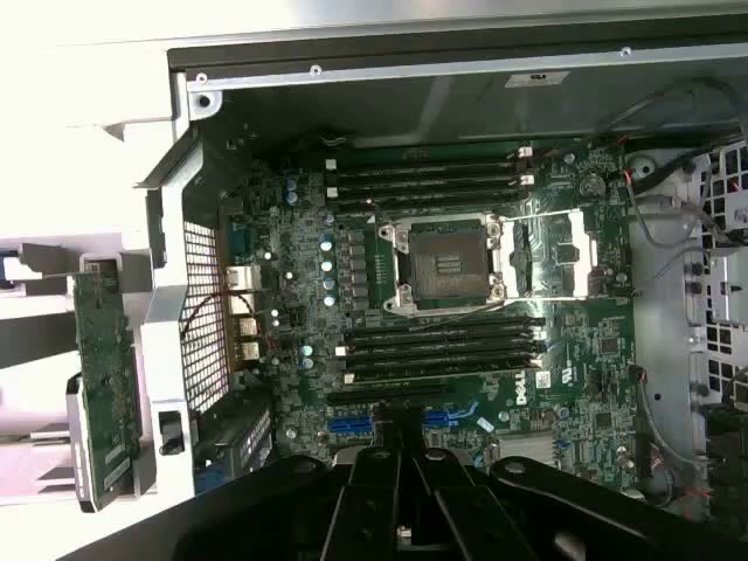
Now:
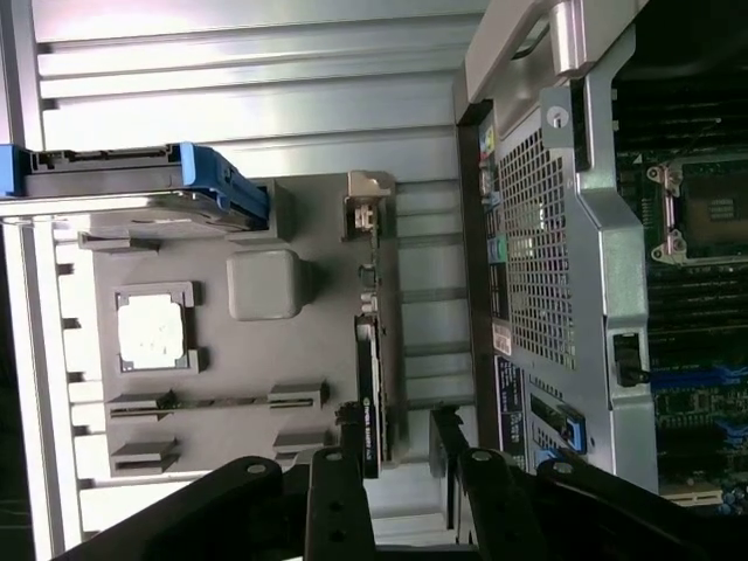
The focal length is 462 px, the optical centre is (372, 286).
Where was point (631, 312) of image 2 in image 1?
[171, 393]
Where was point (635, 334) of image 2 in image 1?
[177, 411]
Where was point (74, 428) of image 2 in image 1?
out of view
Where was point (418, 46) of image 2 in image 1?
hidden
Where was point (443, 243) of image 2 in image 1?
hidden
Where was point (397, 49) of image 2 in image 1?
hidden
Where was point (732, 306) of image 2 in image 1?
[460, 354]
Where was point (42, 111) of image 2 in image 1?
out of view
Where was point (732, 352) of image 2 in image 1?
[462, 395]
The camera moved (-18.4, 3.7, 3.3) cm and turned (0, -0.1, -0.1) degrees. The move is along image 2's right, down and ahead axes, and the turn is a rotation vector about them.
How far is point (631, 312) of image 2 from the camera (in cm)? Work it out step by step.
In image 1: (171, 393)
Lens distortion: small
Without the rotation = (171, 393) rotated by (0, 0.1, 0.1) degrees = (172, 393)
Disparity in x = 172 - 631 = -459 px
Pixels from centre = 172 - 372 = -200 px
Depth = (focal length * move right - pixels from centre * move ahead) / disparity = (462 * (-18.4) - (-200) * 3.3) / (-459) = (-8500.8 - (-660)) / (-459) = -7840.8 / (-459) = 17.1 cm
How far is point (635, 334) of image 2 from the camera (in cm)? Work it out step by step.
In image 1: (177, 411)
Lens distortion: small
Without the rotation = (177, 411) rotated by (0, 0.1, 0.1) degrees = (178, 411)
Disparity in x = 178 - 635 = -457 px
Pixels from centre = 178 - 372 = -194 px
Depth = (focal length * move right - pixels from centre * move ahead) / disparity = (462 * (-18.4) - (-194) * 3.3) / (-457) = (-8500.8 - (-640.2)) / (-457) = -7860.6 / (-457) = 17.2 cm
